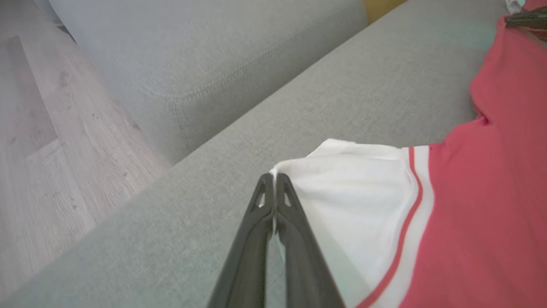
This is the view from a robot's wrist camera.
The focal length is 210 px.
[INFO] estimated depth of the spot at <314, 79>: 26.2 cm.
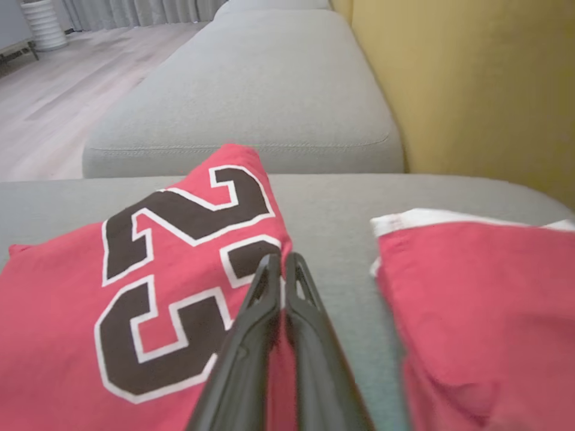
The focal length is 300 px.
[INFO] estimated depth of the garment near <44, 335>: 11.4 cm.
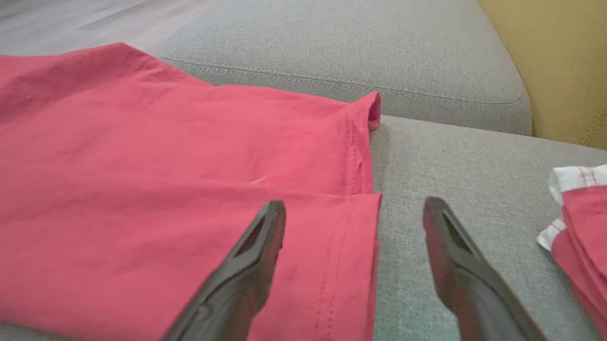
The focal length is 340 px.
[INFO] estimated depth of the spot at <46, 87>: 27.5 cm.
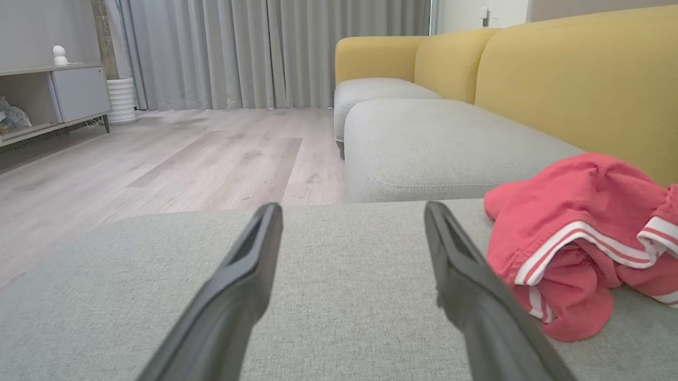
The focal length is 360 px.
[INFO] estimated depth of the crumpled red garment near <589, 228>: 24.4 cm.
